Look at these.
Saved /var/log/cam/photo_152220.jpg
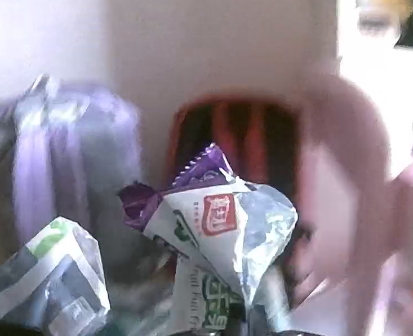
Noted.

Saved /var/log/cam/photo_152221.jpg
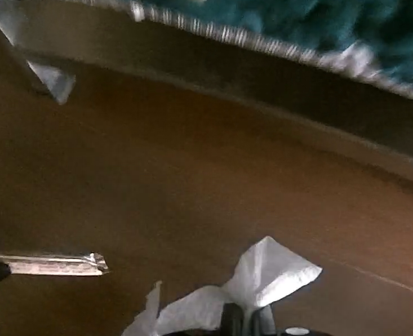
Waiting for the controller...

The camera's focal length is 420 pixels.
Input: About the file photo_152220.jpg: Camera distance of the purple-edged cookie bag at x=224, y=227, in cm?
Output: 14 cm.
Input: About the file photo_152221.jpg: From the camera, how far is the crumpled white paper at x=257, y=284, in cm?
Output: 13 cm.
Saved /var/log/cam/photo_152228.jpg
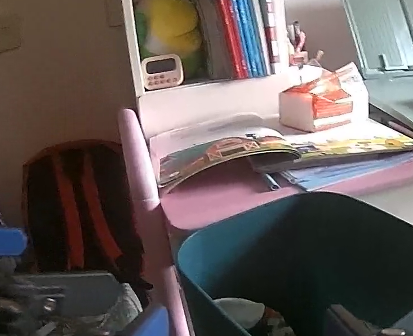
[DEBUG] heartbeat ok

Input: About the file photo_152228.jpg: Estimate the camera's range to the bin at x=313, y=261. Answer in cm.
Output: 48 cm.
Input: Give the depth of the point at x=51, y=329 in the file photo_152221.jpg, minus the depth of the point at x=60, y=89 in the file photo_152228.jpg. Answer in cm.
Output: -54 cm.
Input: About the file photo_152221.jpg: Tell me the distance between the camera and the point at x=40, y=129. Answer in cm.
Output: 43 cm.
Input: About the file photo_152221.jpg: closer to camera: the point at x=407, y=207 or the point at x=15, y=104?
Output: The point at x=407, y=207.
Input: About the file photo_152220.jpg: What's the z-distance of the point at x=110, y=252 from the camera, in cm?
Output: 77 cm.
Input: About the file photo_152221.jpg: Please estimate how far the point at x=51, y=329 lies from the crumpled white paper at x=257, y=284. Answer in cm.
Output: 32 cm.
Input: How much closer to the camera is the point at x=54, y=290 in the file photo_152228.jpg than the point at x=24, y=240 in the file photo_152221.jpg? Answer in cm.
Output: 25 cm.
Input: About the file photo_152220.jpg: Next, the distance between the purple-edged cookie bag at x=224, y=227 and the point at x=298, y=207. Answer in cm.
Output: 68 cm.
